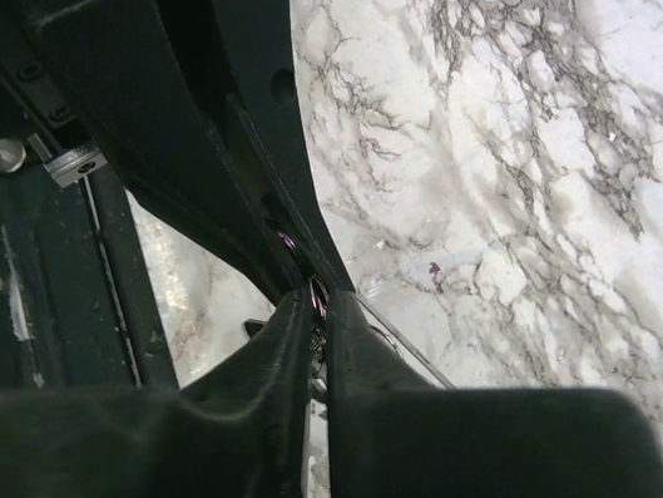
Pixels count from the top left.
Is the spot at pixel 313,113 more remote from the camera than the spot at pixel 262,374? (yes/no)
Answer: Yes
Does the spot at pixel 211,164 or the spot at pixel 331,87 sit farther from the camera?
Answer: The spot at pixel 331,87 is the more distant one.
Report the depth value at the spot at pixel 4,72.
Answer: Approximately 106 millimetres.
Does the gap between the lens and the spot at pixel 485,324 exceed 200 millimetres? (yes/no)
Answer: Yes
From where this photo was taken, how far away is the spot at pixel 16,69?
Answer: I'd estimate 102 millimetres.
